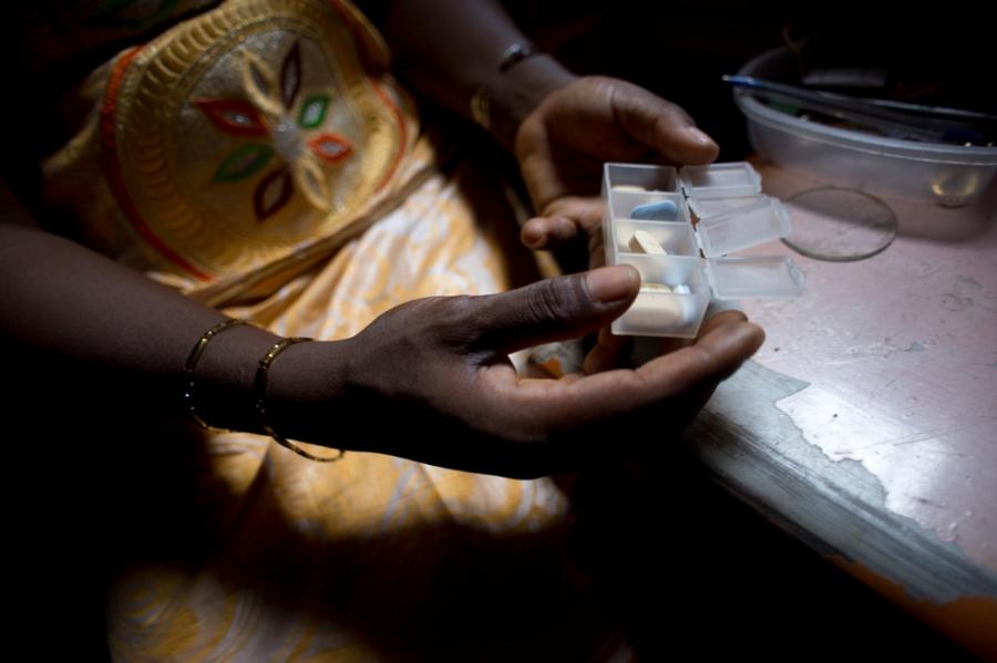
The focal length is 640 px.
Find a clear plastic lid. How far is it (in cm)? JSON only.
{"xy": [743, 227], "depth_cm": 25.1}
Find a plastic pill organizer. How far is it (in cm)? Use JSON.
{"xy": [691, 247], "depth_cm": 24.4}
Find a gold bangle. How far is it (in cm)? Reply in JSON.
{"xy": [263, 400], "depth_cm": 24.0}
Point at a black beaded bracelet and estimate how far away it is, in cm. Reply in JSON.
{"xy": [195, 360], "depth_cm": 24.4}
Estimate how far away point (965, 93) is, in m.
0.318
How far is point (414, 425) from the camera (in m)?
0.218
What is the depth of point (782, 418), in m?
0.224
